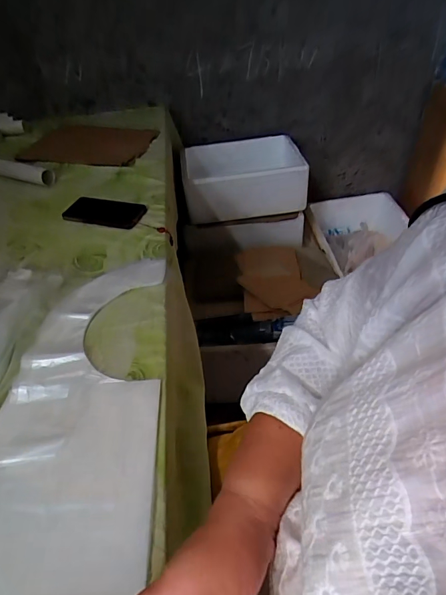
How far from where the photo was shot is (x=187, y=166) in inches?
48.27

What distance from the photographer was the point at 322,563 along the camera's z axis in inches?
8.96

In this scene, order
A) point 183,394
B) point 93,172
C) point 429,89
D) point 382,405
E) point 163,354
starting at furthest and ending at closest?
point 429,89 > point 93,172 > point 183,394 > point 163,354 > point 382,405

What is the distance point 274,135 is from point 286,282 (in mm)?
651

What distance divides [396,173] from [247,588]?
1786mm

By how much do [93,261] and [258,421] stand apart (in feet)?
1.528

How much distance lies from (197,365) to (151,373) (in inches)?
7.46

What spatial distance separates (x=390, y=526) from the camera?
20.8 cm

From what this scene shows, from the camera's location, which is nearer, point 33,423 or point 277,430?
point 277,430

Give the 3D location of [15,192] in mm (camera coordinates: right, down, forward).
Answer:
(-468, -235, 875)

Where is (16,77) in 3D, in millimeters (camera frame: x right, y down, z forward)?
(-565, -601, 1064)

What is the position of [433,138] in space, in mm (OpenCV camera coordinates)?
(772, -583, 1426)

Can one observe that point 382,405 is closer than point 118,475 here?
Yes

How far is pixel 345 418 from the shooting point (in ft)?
0.851

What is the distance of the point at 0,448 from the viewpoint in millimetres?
447

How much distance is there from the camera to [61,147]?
1.112 metres

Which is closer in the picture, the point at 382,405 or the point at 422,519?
the point at 422,519

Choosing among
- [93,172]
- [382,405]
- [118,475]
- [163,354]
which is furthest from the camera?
[93,172]

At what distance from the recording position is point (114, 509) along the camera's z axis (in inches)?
15.87

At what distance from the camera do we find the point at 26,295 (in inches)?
24.46

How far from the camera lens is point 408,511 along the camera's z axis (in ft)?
0.668

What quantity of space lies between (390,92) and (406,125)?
0.717ft

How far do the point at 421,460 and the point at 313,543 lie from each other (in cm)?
9.0
